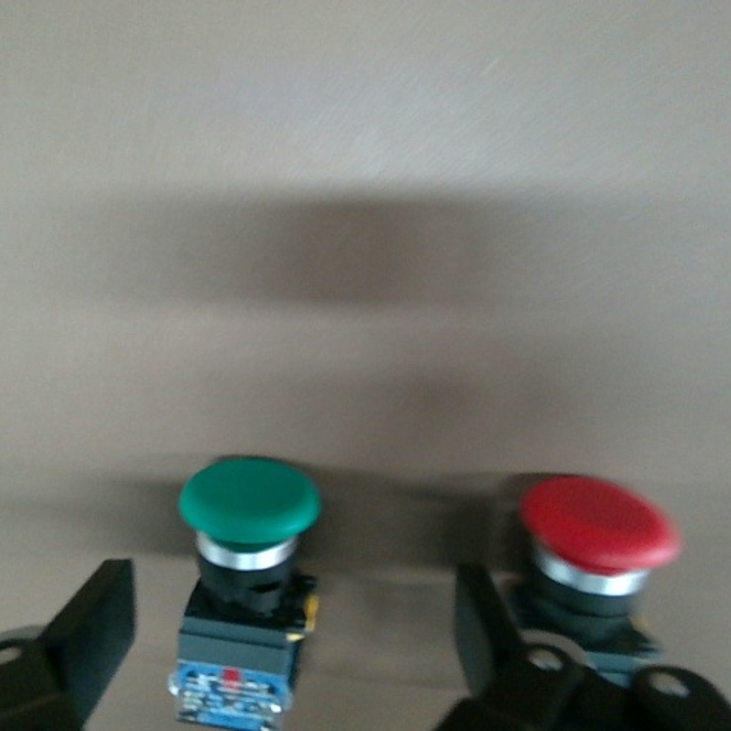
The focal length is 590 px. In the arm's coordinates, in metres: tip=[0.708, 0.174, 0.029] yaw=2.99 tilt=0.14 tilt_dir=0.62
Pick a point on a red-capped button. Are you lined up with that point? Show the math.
Red-capped button: pixel (597, 556)
Going straight down, the gripper lands at: (314, 530)
Offset right in the image: about 0.079 m
Offset up in the image: about 0.011 m, after correcting for the viewing angle (in raw pixels, the point is below the landing spot)
Image right, in the arm's axes = (cos(yaw), sin(yaw)) = (cos(2.99), sin(2.99)) = (-0.989, 0.151)
Image up, in the arm's axes = (-sin(yaw), cos(yaw)) = (-0.151, -0.989)
Move = offset right * image right + offset up * image up = 0.079 * (-0.989, 0.151) + 0.011 * (-0.151, -0.989) = (-0.080, 0.001) m
Target = tip + move = (0.708, 0.174) + (-0.080, 0.001) = (0.628, 0.175) m
Distance to move = sqrt((-0.080)^2 + 0.001^2) = 0.080 m
Lined up (within 0.02 m)? 0.080 >= 0.02, so no
